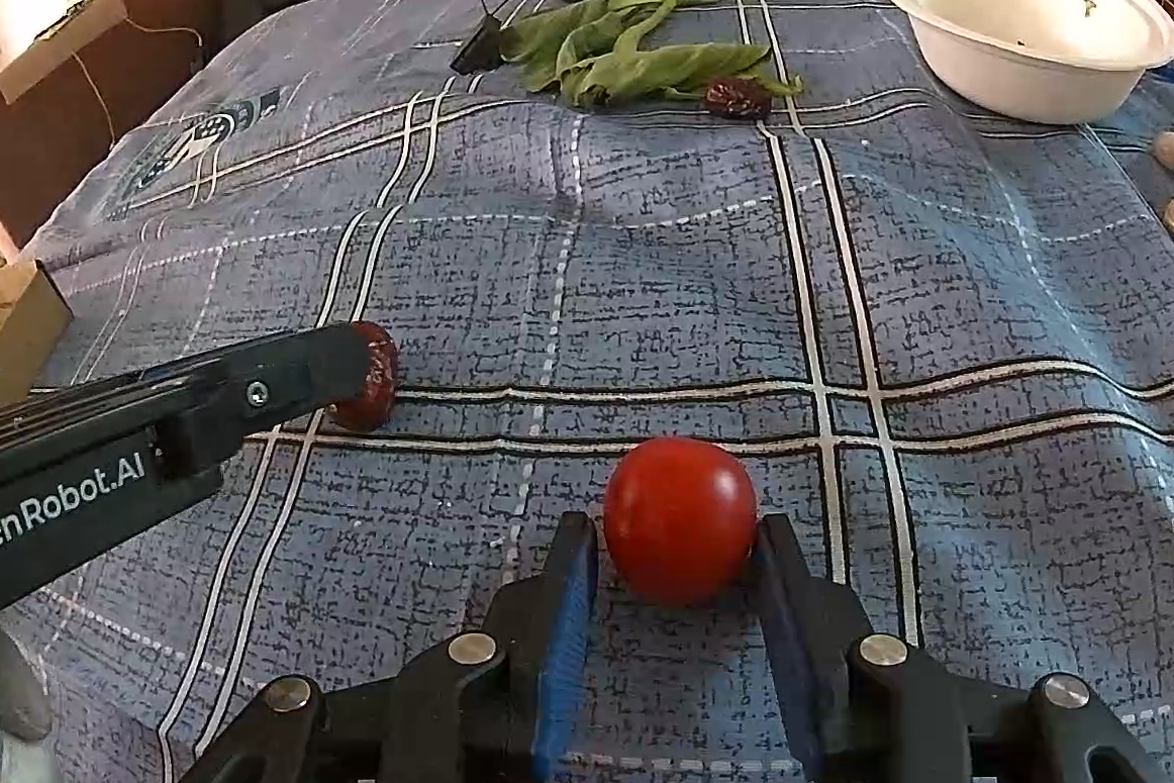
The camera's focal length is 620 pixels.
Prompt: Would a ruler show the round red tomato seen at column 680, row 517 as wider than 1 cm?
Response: yep

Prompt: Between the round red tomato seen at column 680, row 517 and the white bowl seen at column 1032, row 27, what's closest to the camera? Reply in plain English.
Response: That would be the round red tomato.

